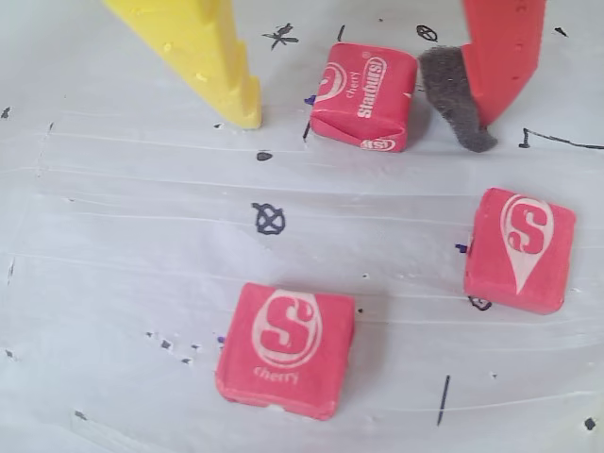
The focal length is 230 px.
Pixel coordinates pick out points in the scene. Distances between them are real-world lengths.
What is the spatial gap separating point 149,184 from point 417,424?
169mm

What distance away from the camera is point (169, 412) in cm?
10.1

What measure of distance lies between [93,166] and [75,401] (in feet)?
0.38

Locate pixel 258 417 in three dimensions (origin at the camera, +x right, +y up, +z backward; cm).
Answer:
(-1.6, -8.2, -10.0)

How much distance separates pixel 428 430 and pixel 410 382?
0.76 inches

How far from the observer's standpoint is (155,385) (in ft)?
0.34

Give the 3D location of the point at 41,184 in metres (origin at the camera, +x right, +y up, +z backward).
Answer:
(-0.138, 0.023, -0.124)

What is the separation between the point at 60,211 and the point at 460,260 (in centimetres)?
20.5

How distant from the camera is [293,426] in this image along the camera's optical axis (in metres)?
0.10

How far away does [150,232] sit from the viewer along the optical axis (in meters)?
0.12

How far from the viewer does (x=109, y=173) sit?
0.414 feet

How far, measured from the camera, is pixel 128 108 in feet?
0.44

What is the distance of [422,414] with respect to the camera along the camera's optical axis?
3.87 inches

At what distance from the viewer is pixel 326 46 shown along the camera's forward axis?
0.14m

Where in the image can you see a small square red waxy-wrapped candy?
(362, 97)
